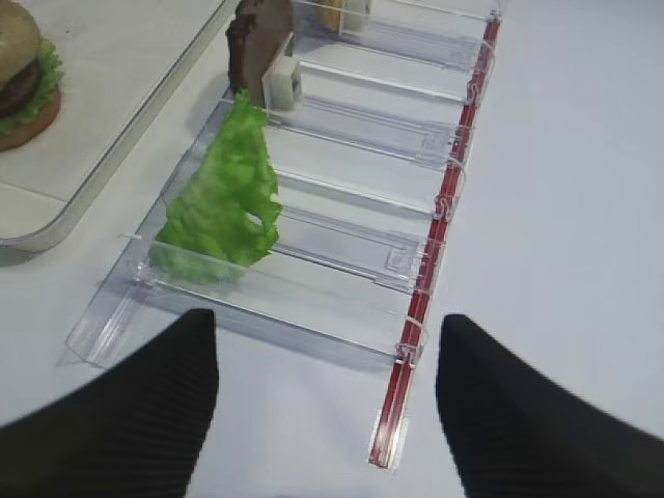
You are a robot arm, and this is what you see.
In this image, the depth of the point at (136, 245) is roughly 32.5 cm.
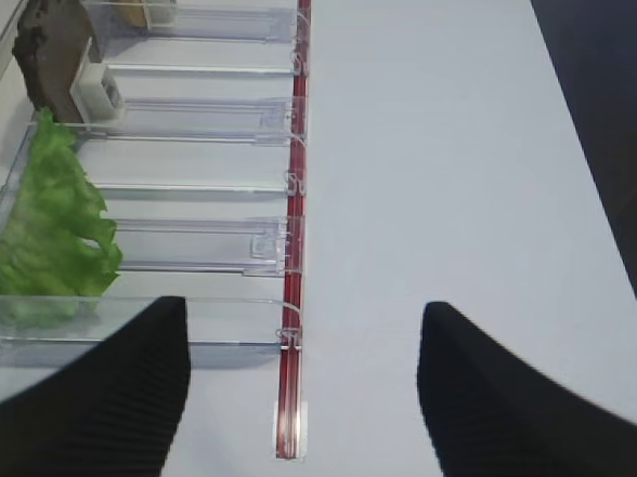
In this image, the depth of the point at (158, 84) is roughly 40.1 cm.
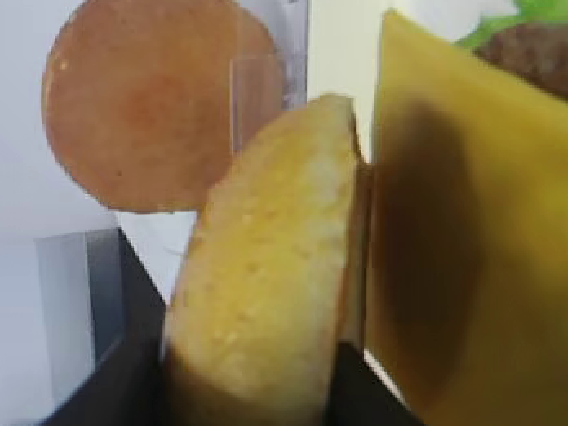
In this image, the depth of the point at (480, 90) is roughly 13.3 cm.
